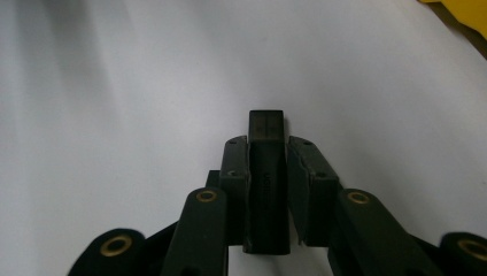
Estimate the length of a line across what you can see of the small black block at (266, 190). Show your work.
Physical span ≈ 5.1 cm
Opposite edges: (266, 110), (266, 253)
Span in pixels = 253 - 110 = 143 px
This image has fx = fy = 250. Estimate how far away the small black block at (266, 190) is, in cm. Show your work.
Distance from the camera = focal length * physical span / span in pixels = 250 * 5.1 / 143 = 8.9 cm
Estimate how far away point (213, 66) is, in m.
0.136
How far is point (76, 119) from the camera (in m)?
0.129
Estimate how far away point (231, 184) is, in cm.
7.1
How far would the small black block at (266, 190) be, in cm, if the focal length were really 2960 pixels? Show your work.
Distance from the camera = focal length * physical span / span in pixels = 2960 * 5.1 / 143 = 105.6 cm
